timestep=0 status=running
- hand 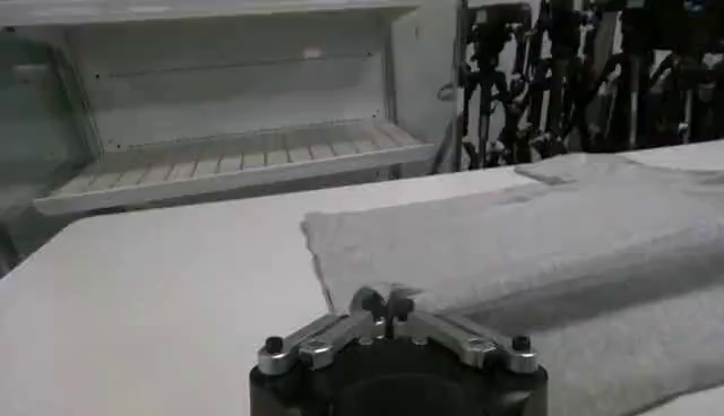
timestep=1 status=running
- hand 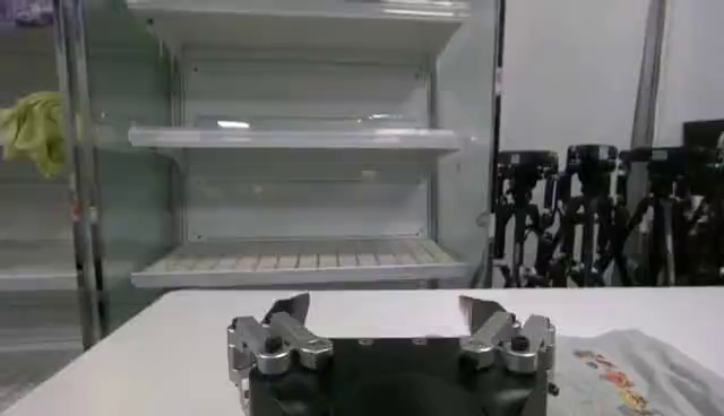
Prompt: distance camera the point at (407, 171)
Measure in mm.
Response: 1397 mm

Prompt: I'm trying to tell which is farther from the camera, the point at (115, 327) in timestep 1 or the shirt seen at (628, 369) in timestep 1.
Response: the point at (115, 327) in timestep 1

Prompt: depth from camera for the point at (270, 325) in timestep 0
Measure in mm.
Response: 308 mm

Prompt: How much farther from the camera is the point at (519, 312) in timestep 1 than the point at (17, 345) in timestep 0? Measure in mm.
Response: 288 mm

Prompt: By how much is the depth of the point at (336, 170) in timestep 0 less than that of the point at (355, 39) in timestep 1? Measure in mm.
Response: 276 mm

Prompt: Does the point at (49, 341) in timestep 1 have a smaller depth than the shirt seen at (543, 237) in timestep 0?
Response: no

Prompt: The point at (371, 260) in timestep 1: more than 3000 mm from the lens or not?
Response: no

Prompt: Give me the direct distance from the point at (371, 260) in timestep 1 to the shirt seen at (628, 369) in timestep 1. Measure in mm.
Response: 767 mm

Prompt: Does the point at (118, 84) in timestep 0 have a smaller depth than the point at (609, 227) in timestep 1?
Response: yes

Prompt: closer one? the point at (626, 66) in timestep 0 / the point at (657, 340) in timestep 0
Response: the point at (657, 340) in timestep 0

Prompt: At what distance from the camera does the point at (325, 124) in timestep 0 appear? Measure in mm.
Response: 1233 mm

